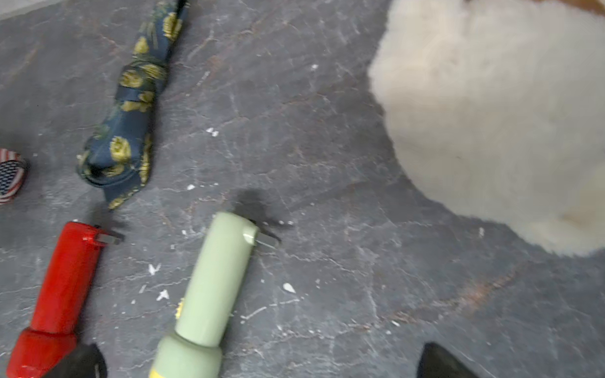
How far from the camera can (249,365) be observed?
0.244m

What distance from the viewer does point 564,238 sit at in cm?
20.4

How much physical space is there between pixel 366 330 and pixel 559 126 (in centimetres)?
15.3

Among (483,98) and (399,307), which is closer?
(483,98)

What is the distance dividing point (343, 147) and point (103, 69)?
296 mm

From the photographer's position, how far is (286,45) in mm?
301

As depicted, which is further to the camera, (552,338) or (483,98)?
(552,338)

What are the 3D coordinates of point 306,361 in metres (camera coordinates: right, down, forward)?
(0.001, 0.111, 0.236)

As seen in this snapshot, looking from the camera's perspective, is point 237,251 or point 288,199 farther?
point 288,199

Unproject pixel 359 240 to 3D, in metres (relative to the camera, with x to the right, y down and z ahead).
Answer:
(0.039, 0.034, 0.246)

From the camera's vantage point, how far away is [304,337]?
9.44 inches

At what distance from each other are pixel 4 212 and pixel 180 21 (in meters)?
0.284

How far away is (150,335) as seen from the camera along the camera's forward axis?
26.7 cm

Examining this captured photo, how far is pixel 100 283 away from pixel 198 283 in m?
0.127

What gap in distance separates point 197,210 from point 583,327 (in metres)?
0.265

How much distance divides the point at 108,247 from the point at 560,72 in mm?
340

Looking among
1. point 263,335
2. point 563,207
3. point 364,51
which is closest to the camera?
point 563,207

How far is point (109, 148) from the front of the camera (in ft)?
0.912

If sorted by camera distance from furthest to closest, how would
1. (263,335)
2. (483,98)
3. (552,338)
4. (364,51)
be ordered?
(364,51) > (263,335) > (552,338) > (483,98)

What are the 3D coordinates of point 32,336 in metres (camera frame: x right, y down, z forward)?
(-0.220, 0.112, 0.249)

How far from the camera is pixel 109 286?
0.286 m

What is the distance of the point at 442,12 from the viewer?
158mm

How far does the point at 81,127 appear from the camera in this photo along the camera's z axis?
34.0cm
